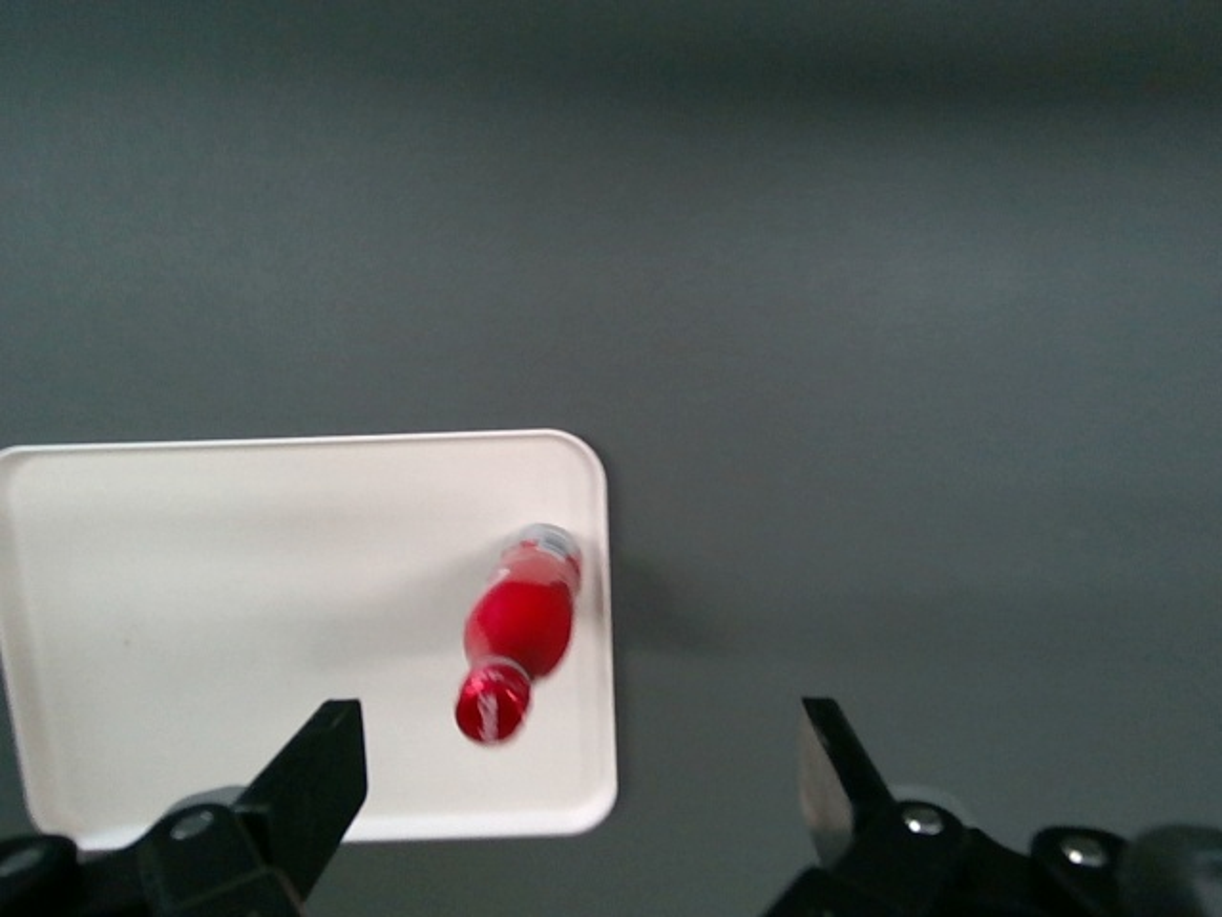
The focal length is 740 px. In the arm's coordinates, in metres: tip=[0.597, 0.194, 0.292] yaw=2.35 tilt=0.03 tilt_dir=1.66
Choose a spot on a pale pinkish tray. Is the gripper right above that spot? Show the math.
Pale pinkish tray: pixel (230, 612)
Where the gripper would land: (593, 475)
Error right in the picture ≈ -0.231 m
Error up in the picture ≈ -0.083 m
Picture right, in the arm's axes = (cos(yaw), sin(yaw)) = (cos(2.35), sin(2.35)) = (-0.703, 0.711)
Picture up, in the arm's axes = (-sin(yaw), cos(yaw)) = (-0.711, -0.703)
Move = error right × picture right + error up × picture up = -0.231 × (-0.703, 0.711) + (-0.083) × (-0.711, -0.703) = (0.221, -0.106) m
Goal = tip + move = (0.597, 0.194) + (0.221, -0.106) = (0.818, 0.088) m
Distance to move = √(0.221² + (-0.106)²) = 0.245 m
Lined up (within 0.02 m)? 0.245 ≥ 0.02, so no
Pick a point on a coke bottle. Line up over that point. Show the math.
Coke bottle: pixel (522, 627)
Where the gripper would land: (593, 475)
Error right in the picture ≈ -0.031 m
Error up in the picture ≈ -0.045 m
Picture right, in the arm's axes = (cos(yaw), sin(yaw)) = (cos(2.35), sin(2.35)) = (-0.703, 0.711)
Picture up, in the arm's axes = (-sin(yaw), cos(yaw)) = (-0.711, -0.703)
Move = error right × picture right + error up × picture up = -0.031 × (-0.703, 0.711) + (-0.045) × (-0.711, -0.703) = (0.054, 0.010) m
Goal = tip + move = (0.597, 0.194) + (0.054, 0.010) = (0.651, 0.204) m
Distance to move = √(0.054² + 0.010²) = 0.055 m
Already lined up (within 0.02 m)? 0.055 ≥ 0.02, so no
